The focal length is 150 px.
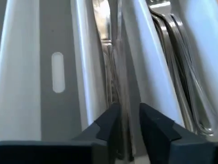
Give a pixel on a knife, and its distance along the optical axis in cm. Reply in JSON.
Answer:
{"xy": [106, 50], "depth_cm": 13.7}

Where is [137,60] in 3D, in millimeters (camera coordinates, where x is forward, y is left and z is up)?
(130, -26, 19)

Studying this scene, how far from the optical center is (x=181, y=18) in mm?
154

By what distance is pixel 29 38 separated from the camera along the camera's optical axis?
0.472 feet

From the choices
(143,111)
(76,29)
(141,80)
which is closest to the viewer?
(143,111)

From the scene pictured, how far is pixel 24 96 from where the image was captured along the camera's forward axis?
0.126m

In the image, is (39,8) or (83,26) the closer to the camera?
(83,26)

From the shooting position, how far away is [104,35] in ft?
0.464

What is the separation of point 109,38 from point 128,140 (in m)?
0.092

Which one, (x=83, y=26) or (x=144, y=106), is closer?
(x=144, y=106)

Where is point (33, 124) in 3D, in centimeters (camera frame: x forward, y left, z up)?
(12.5, 6.3, -3.5)

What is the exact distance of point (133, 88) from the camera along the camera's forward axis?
12.6cm

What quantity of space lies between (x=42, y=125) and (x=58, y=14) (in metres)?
0.112

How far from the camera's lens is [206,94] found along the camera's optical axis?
132 mm

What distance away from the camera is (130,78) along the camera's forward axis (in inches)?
5.06

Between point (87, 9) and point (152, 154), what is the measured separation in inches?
5.04

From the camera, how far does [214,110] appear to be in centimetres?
12.6

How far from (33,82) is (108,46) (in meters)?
0.076
